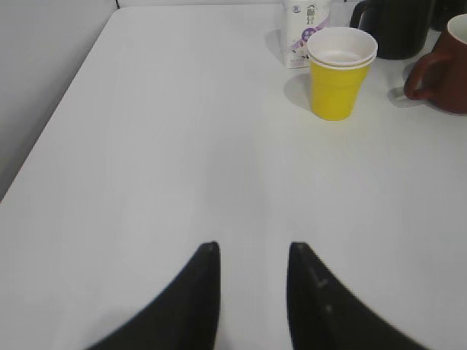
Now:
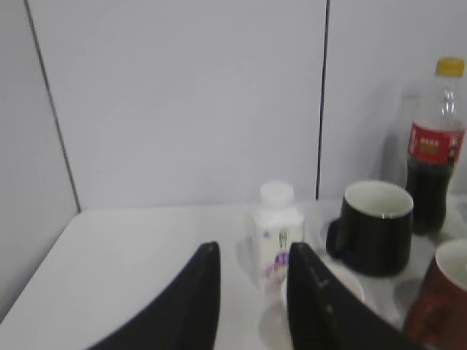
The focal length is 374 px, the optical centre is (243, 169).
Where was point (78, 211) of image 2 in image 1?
[118, 7]
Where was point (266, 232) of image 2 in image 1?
[295, 7]
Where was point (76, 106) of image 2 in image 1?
out of view
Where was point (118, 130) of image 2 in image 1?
out of view
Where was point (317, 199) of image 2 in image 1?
[345, 2]
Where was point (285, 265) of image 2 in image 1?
[309, 42]
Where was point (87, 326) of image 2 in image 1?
[144, 86]
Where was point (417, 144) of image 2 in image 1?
out of view
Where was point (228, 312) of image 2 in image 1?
[258, 80]
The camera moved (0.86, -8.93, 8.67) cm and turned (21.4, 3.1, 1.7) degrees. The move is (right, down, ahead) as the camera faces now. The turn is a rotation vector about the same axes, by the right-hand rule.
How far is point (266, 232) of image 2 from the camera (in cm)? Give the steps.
Match in image 1: (295, 7)
Lens distortion: small
With the camera's turn undone = (295, 7) rotated by (-21.4, -3.1, -1.7) degrees = (268, 155)
Parallax in y = 155 − 232 = -77 px
Pixels from centre = 155 − 169 = -14 px
Depth = (focal length × move down − pixels from centre × move ahead) / parallax = (374 × (-8.93) − (-14) × 8.67) / (-77) = (-3339.82 − (-121.38)) / (-77) = -3218.44 / (-77) = 41.8 cm
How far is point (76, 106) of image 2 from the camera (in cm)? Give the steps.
Match in image 1: out of view, so can't triangulate
Depth ≈ 56.1 cm
